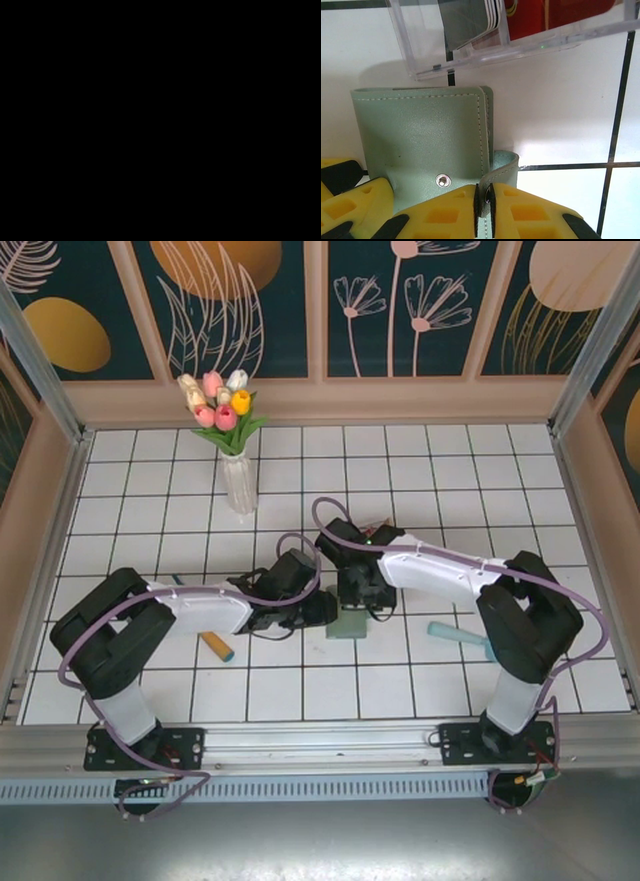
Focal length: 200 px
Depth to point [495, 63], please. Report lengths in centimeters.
About 11.1 centimeters.
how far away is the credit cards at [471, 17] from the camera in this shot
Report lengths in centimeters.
About 6.6 centimeters.
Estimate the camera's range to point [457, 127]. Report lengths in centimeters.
About 9.7 centimeters.
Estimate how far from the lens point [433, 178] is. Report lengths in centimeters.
About 10.9 centimeters.
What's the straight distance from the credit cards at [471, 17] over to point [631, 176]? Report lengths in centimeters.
About 14.3 centimeters.
